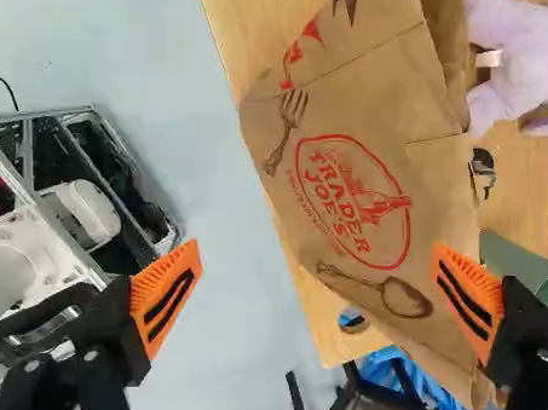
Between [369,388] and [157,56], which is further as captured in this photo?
[369,388]

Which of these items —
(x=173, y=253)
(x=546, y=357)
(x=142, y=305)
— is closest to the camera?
(x=546, y=357)

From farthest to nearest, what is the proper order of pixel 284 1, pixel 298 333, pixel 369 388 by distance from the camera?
pixel 298 333, pixel 369 388, pixel 284 1

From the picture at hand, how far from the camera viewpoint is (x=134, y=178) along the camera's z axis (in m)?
1.099

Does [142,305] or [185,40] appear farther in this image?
[185,40]

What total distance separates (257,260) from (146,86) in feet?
2.601

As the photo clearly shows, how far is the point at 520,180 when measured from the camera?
55.2cm

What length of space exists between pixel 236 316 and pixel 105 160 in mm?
848

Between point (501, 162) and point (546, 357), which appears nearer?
point (546, 357)

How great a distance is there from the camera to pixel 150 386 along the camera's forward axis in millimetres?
1482

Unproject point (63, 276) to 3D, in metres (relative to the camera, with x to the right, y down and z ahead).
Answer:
(-0.423, 0.143, 0.658)

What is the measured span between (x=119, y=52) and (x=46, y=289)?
0.725 m

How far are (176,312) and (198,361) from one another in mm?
1497

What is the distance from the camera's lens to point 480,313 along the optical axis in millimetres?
118

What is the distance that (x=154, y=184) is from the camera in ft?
3.763

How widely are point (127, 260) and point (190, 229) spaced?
0.325m

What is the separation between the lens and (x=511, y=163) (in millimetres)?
535

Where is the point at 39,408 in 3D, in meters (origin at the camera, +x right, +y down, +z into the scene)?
(-0.075, 0.066, 0.106)

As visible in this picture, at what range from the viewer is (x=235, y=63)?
0.425m

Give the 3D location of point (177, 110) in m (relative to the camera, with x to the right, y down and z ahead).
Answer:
(-0.335, -0.334, 1.057)

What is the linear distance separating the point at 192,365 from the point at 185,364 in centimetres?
3.4

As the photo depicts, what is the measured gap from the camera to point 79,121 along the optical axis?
98.6 centimetres

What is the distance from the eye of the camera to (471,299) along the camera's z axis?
0.126 m
